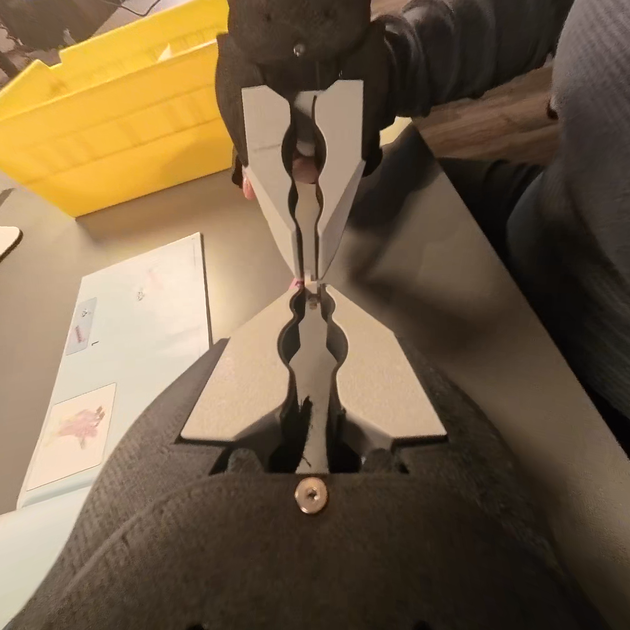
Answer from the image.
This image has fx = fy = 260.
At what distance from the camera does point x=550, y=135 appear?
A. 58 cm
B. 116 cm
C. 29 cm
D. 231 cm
B
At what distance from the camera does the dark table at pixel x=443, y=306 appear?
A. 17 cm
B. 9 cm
A
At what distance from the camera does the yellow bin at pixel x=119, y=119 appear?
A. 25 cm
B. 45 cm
A
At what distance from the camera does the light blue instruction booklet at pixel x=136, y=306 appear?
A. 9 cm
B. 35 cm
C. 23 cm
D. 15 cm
C
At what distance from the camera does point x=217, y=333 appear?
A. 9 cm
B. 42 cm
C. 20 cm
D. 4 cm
C
